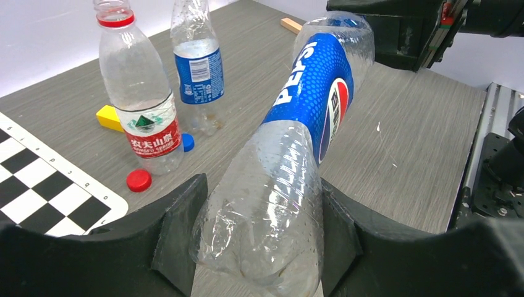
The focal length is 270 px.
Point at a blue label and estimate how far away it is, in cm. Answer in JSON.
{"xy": [201, 72], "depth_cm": 35.5}
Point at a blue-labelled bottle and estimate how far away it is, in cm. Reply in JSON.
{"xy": [193, 36], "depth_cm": 32.4}
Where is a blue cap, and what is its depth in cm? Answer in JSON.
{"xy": [188, 146], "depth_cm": 41.1}
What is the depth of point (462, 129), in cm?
50.5
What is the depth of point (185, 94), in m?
0.379
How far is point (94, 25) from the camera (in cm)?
54.5
